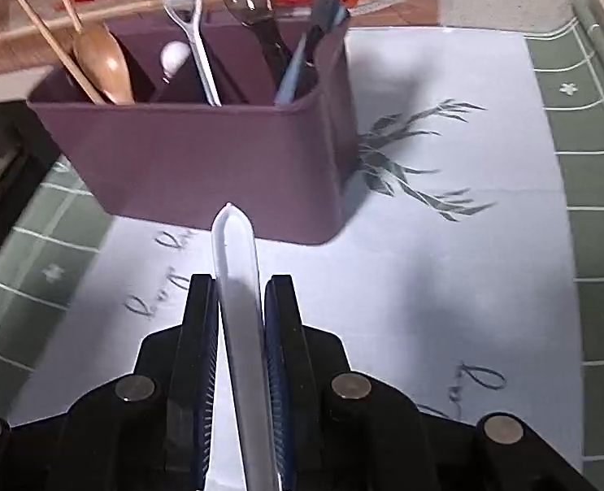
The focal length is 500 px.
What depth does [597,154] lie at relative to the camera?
28.8 cm

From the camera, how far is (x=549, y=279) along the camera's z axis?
0.817 feet

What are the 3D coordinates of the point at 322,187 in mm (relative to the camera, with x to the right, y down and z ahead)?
(11, -30, 260)

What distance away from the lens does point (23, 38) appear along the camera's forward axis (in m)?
0.51

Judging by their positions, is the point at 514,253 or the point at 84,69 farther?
the point at 84,69

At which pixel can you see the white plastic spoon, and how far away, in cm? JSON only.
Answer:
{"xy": [242, 342], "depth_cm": 12.4}

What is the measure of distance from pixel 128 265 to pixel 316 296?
0.13 m

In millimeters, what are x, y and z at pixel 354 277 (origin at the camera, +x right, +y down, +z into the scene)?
(29, 18, 278)

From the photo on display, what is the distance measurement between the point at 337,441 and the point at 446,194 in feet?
0.79

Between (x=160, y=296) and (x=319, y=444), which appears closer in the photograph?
(x=319, y=444)

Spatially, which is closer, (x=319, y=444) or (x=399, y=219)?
(x=319, y=444)

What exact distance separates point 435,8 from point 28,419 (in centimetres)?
43.7

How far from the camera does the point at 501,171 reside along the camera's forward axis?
0.30 meters

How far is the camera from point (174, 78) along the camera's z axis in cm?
27.9

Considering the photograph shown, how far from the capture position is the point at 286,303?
0.11m

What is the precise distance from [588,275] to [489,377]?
82 millimetres

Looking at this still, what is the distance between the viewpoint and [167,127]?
0.24 m

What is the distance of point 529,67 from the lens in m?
0.36
